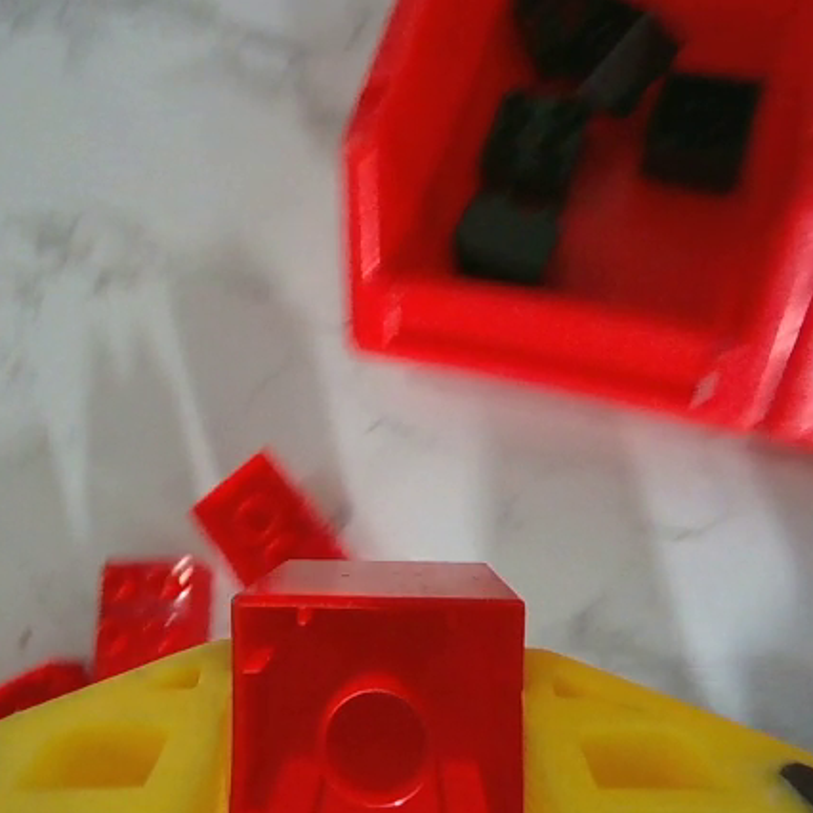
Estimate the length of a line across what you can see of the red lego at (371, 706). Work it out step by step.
Physical span ~ 2.9 cm
Edges: (236, 705), (520, 708)
Span in pixels = sqrt((520 - 236)**2 + (708 - 705)**2) = 284 px
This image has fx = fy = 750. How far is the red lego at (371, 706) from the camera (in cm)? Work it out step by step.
Distance = focal length * physical span / span in pixels = 750 * 2.9 / 284 = 7.7 cm
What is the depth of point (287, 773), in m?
0.076
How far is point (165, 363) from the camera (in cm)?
28.4
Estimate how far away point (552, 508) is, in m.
0.234
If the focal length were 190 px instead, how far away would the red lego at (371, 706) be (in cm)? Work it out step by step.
Distance = focal length * physical span / span in pixels = 190 * 2.9 / 284 = 1.9 cm
